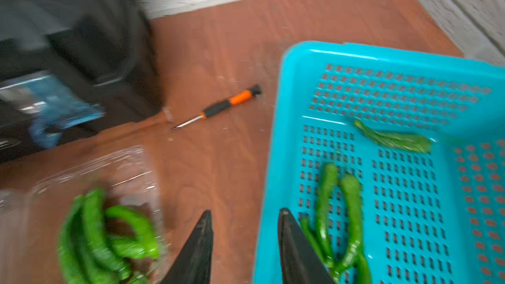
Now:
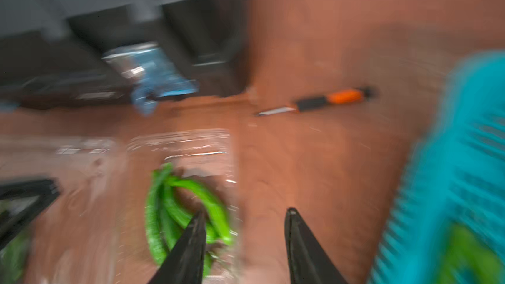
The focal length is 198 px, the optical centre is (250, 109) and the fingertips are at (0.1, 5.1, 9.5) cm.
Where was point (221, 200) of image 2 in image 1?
[147, 216]
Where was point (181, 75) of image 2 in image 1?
[81, 100]
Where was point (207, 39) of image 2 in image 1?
[100, 61]
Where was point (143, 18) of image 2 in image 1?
[29, 46]
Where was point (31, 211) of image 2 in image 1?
out of view
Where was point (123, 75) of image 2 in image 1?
[15, 106]
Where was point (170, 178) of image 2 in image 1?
[87, 202]
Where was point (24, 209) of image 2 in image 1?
out of view
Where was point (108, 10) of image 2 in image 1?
out of view
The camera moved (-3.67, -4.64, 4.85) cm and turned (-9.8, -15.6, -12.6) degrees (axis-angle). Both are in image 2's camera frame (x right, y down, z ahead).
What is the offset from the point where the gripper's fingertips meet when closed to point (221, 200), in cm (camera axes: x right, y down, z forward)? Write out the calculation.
In image 1: (147, 216)
Lens distortion: small
Corrected for the turn = (147, 216) rotated by (9.8, 15.6, 12.6) degrees = (198, 152)
Parallax in y = 152 − 200 = -48 px
Pixels from centre = 152 − 109 = 43 px
Depth = (focal length × move down − pixels from centre × move ahead) / parallax = (198 × (-4.64) − 43 × 4.85) / (-48) = (-918.72 − 208.55) / (-48) = -1127.27 / (-48) = 23.5 cm
Right of the camera ≈ -3.5 cm
Down from the camera ≈ 10.0 cm
From the fingertips = (right, down, depth) − fingertips = (-3.5, 10.0, 23.5) − (0.1, 5.1, 9.5) = (-3.6, 4.9, 14.0) cm
Between the fingers? no
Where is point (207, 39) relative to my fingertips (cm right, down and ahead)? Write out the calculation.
In image 1: (100, 61)
Lens distortion: small
Corrected for the turn = (100, 61) rotated by (9.8, 15.6, 12.6) degrees = (181, 9)
Parallax in y = 9 − 39 = -30 px
Pixels from centre = 9 − 109 = -100 px
Depth = (focal length × move down − pixels from centre × move ahead) / parallax = (198 × (-4.64) − (-100) × 4.85) / (-30) = (-918.72 − (-485)) / (-30) = -433.72 / (-30) = 14.5 cm
Right of the camera ≈ -3.2 cm
Down from the camera ≈ -4.8 cm
From the fingertips = (right, down, depth) − fingertips = (-3.2, -4.8, 14.5) − (0.1, 5.1, 9.5) = (-3.3, -9.9, 5.0) cm
Between the fingers? no
